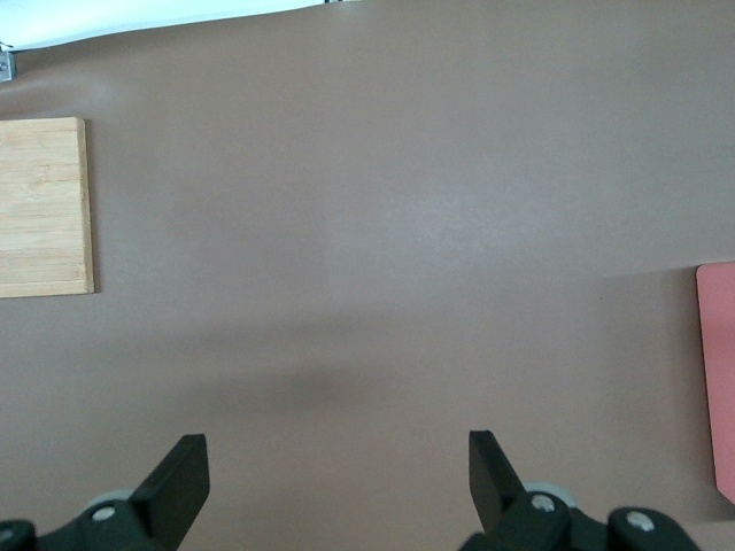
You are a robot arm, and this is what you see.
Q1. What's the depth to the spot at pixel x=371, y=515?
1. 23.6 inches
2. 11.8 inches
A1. 1.

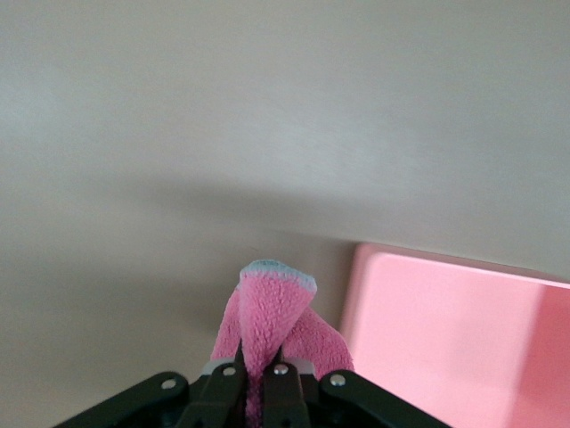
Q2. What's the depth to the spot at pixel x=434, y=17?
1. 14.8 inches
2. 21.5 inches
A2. 1.

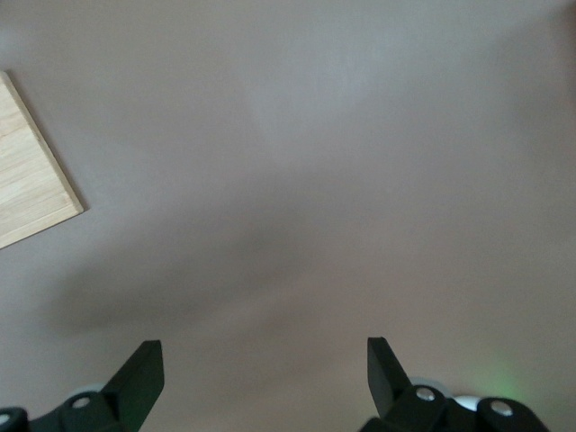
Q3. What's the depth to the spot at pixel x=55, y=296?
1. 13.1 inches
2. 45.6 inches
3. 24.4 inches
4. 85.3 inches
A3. 3.

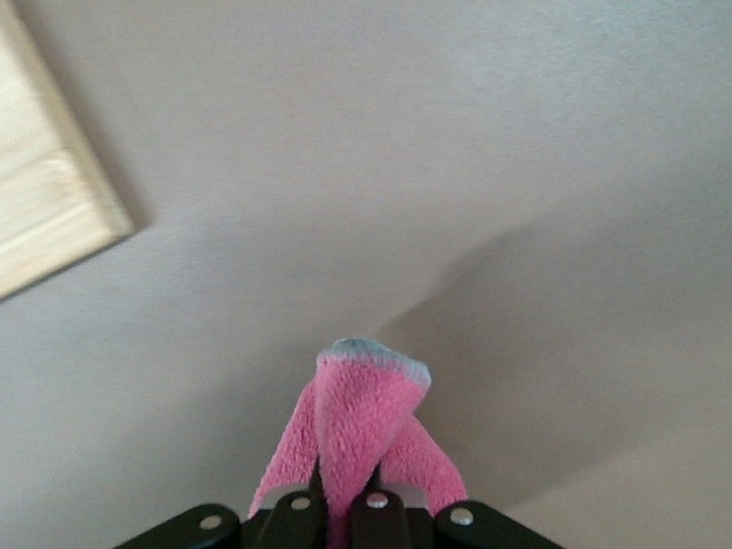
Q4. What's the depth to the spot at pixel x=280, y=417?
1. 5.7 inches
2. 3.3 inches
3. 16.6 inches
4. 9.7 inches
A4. 4.

